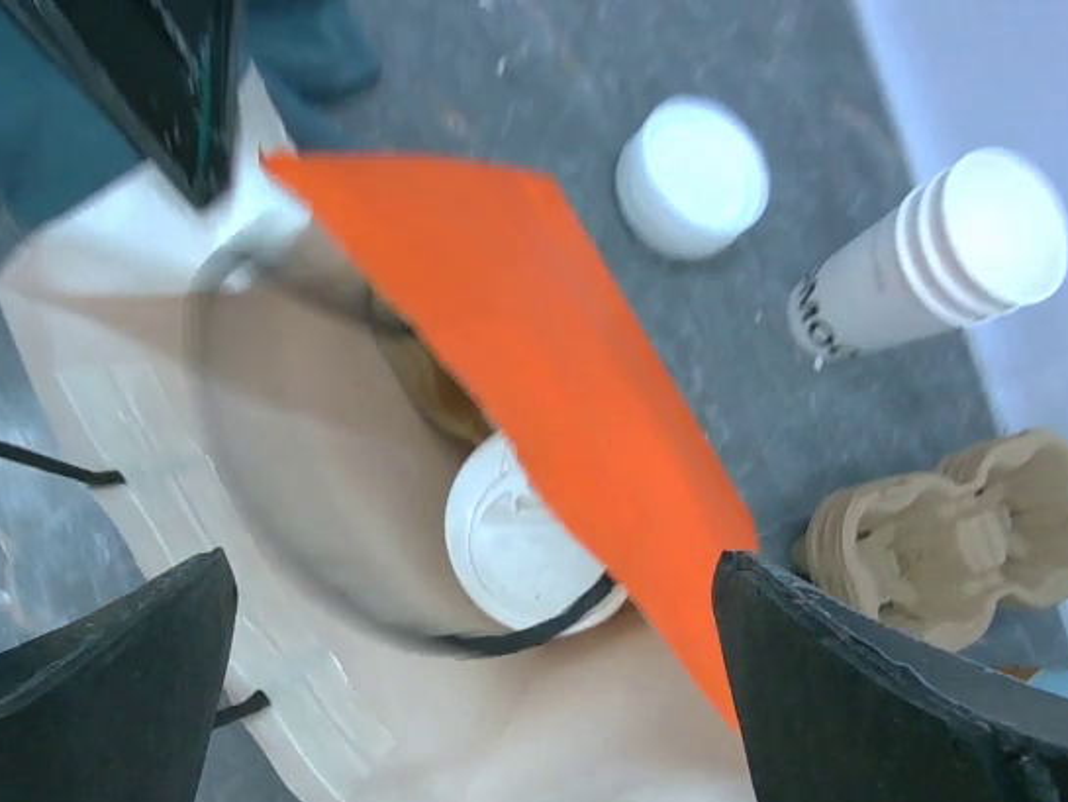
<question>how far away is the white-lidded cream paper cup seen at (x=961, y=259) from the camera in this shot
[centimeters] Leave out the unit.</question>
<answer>44.7</answer>
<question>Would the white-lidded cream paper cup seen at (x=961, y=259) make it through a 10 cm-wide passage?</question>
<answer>yes</answer>
